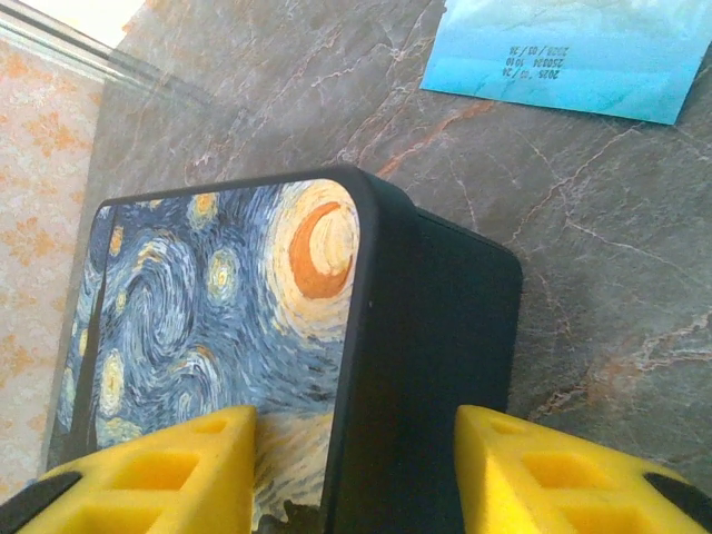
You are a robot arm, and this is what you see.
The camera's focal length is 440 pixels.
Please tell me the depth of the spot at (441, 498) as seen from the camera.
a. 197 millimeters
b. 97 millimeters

b.

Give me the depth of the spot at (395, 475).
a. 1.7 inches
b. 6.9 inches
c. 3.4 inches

c.

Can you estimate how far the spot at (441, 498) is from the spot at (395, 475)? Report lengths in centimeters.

1.9 centimeters

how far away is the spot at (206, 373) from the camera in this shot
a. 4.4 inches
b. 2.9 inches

a.

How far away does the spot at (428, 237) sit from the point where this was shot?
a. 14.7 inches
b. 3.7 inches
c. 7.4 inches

b.

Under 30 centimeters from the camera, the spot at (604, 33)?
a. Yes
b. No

a.

